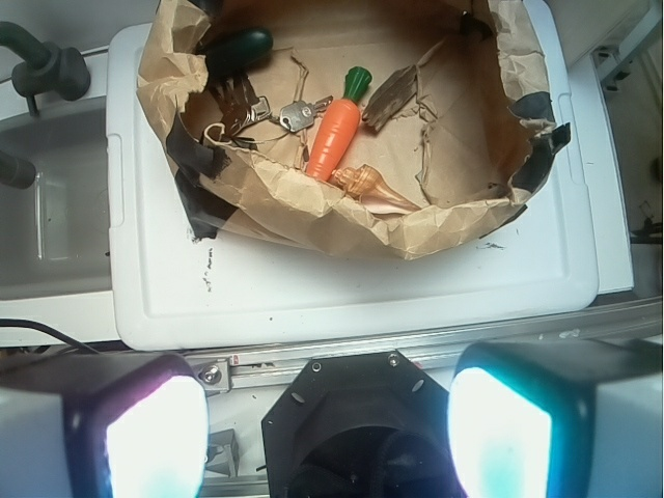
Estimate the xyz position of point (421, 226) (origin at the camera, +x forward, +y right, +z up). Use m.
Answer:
(0.187, 0.058, 0.015)

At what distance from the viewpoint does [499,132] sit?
10.96 inches

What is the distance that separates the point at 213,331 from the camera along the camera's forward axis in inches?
10.92

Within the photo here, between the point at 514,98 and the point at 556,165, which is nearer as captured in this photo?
the point at 514,98

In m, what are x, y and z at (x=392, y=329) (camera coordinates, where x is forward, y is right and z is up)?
(0.276, 0.062, -0.061)

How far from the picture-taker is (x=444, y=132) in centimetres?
28.8

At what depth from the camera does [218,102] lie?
0.291 m

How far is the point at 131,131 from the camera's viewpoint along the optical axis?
0.289 m

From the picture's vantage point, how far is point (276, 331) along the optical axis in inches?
10.91

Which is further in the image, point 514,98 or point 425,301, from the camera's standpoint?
point 425,301

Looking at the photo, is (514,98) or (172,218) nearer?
(514,98)

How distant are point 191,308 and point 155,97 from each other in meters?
0.163

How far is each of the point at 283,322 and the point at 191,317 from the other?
2.99 inches

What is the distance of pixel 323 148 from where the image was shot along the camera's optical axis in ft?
0.889

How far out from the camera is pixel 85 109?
296 mm

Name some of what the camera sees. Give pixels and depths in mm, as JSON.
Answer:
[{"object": "wood chip", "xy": [393, 99], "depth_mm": 283}, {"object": "paper nest", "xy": [312, 202], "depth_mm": 181}]

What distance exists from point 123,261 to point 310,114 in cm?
20.0

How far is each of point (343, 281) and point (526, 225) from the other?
0.530 feet
